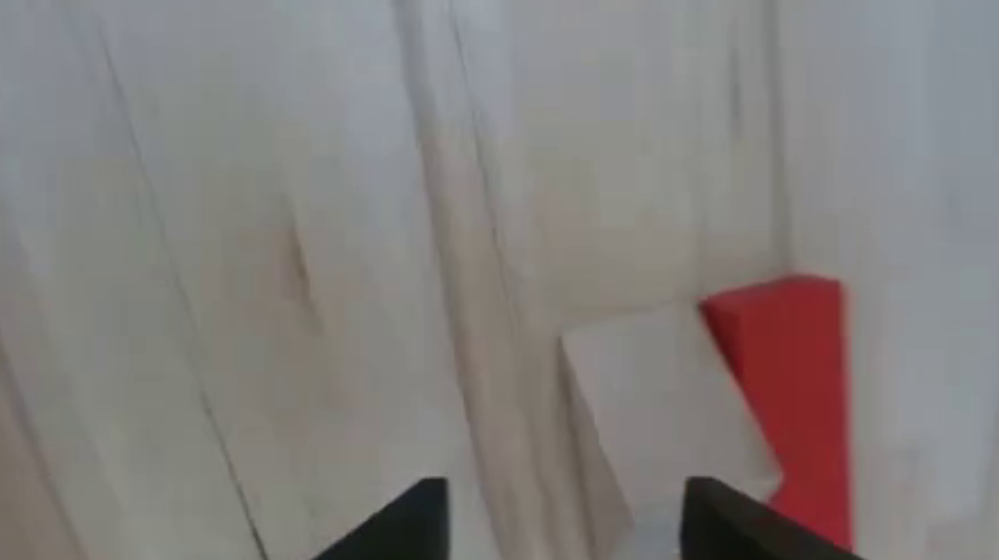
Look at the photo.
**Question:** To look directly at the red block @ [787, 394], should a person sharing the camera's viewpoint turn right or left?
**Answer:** right

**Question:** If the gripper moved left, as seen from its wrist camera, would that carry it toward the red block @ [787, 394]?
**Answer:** no

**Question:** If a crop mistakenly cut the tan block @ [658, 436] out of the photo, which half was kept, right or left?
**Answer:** left

